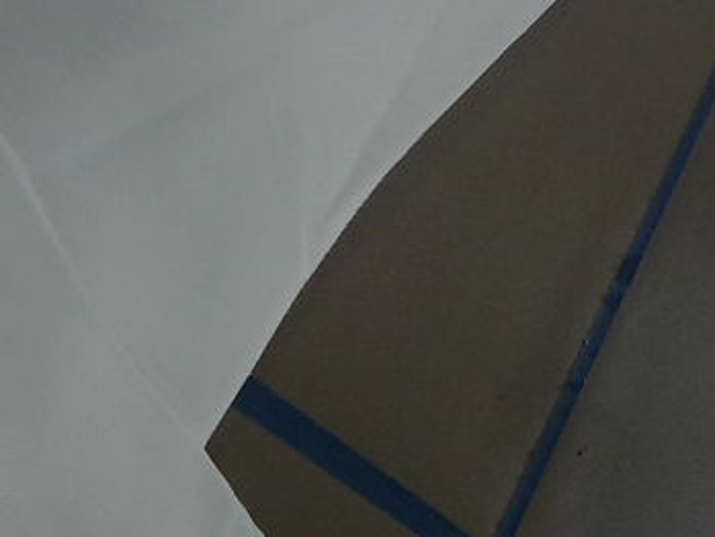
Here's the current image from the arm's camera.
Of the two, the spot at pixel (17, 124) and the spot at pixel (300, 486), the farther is the spot at pixel (300, 486).
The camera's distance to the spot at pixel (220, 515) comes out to twenty-four centimetres.
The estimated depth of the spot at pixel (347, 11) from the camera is twenty-seven centimetres.
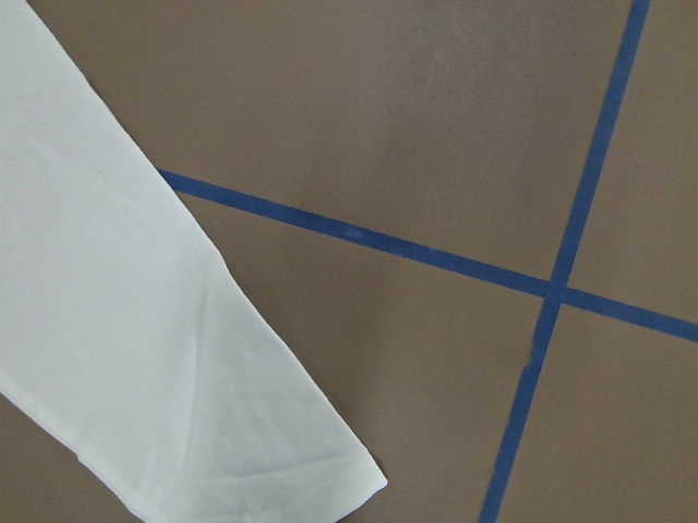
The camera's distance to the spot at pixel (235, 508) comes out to thirty centimetres.
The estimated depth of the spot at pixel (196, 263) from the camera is thirty centimetres.
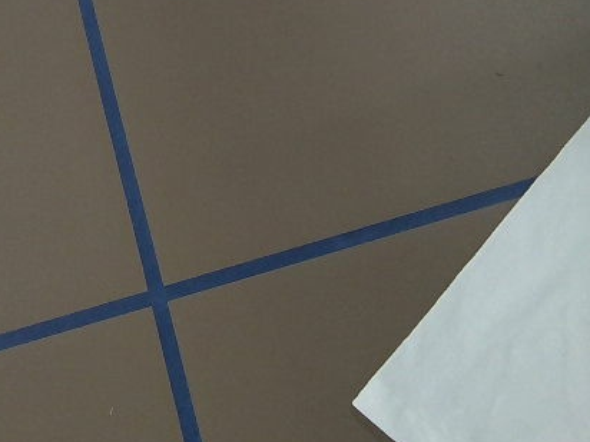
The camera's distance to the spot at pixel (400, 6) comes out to forty-seven centimetres.
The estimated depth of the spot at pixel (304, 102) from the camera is forty-five centimetres.
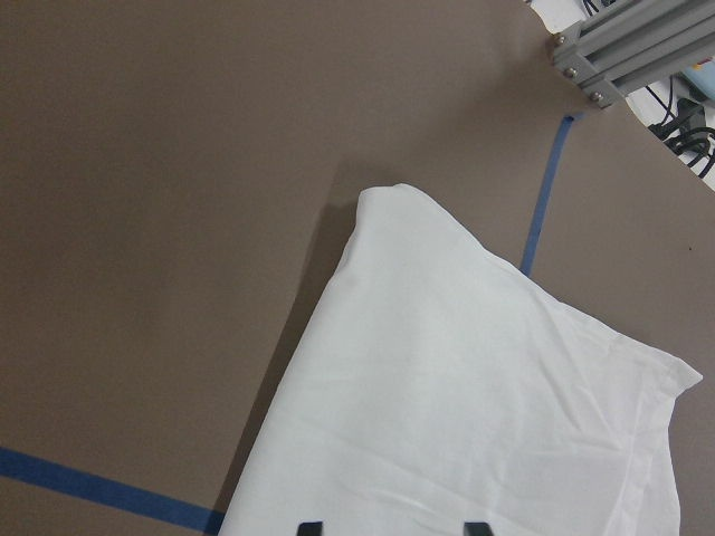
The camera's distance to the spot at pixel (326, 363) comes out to twenty-eight centimetres.
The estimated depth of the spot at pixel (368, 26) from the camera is thirty-three centimetres.
